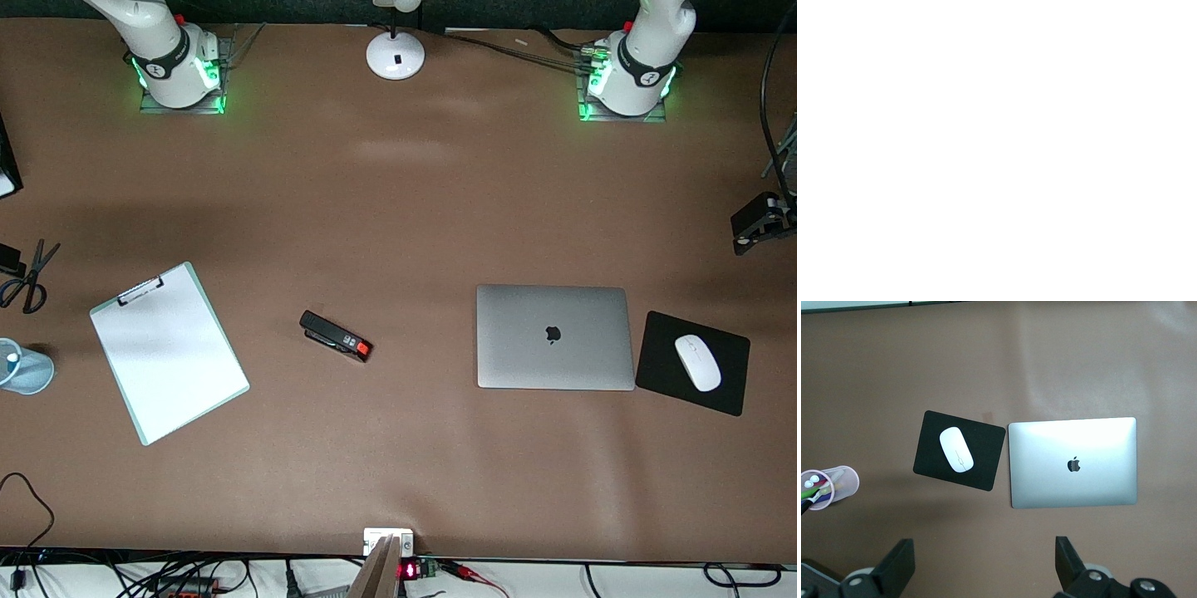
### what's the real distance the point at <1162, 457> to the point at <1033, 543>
Roughly 38.1 cm.

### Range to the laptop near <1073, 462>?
Roughly 57.8 cm.

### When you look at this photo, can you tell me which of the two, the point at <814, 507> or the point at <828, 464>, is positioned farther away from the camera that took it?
The point at <828, 464>.

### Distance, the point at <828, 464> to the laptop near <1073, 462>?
Roughly 62.2 cm.

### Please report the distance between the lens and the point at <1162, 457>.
Roughly 57.4 cm.

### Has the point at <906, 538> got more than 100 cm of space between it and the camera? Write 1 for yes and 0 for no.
0

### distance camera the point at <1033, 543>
Roughly 60.4 cm.

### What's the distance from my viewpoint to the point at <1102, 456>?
Roughly 57.4 cm.

